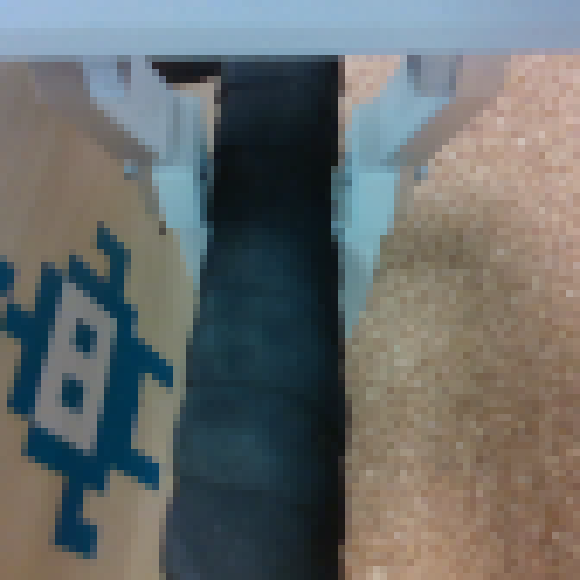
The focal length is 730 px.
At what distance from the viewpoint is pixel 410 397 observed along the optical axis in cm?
28.3

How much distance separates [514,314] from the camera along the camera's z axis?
0.943 feet

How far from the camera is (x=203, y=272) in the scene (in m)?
0.154

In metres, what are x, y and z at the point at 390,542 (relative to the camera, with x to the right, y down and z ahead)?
(0.033, 0.089, 0.258)

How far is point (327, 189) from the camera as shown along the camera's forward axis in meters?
0.166

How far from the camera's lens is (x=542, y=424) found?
0.263 m

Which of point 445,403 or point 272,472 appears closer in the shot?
point 272,472

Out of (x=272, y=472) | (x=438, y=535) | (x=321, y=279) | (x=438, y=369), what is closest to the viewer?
(x=272, y=472)

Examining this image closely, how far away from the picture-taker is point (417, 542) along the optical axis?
0.837 ft

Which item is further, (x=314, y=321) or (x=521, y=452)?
(x=521, y=452)

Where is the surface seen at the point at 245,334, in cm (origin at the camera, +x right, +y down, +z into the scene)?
(-1.0, 0.9, 14.2)

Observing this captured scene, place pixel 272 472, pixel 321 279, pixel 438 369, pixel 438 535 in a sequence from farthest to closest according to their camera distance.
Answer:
1. pixel 438 369
2. pixel 438 535
3. pixel 321 279
4. pixel 272 472

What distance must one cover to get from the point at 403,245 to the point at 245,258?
0.179m

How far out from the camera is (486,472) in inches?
10.22

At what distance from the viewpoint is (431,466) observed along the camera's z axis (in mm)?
267

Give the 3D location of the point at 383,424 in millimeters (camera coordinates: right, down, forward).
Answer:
(33, 52, 281)

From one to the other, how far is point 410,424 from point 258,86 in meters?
0.154

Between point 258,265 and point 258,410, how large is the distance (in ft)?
0.104

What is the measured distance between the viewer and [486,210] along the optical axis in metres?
0.314

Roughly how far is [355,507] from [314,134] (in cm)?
15.5

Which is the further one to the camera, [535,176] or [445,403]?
[535,176]

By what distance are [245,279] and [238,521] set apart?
0.048 m

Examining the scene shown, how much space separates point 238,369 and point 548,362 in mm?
172
